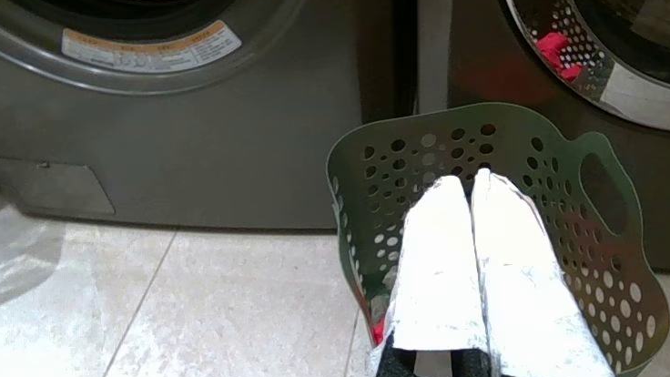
<question>Determine whether the surface at (319, 260) is positioned farther from the camera than the surface at (655, 160).
A: Yes
B: No</question>
<answer>A: Yes</answer>
<question>Say how far the surface at (661, 65) is from the surface at (359, 152).
A: 9 cm
B: 35 cm
C: 18 cm
D: 69 cm</question>
<answer>B: 35 cm</answer>
<question>Is it the surface at (76, 213) or the surface at (498, 20) that's farther from the camera?
A: the surface at (76, 213)
B: the surface at (498, 20)</question>
<answer>A: the surface at (76, 213)</answer>
<question>how far is it the surface at (498, 20) to the surface at (231, 206)
A: 24 cm
B: 50 cm
C: 12 cm
D: 6 cm</question>
<answer>B: 50 cm</answer>
<question>the surface at (661, 65) or the surface at (231, 206) nearer to camera
A: the surface at (661, 65)
B: the surface at (231, 206)</question>
<answer>A: the surface at (661, 65)</answer>
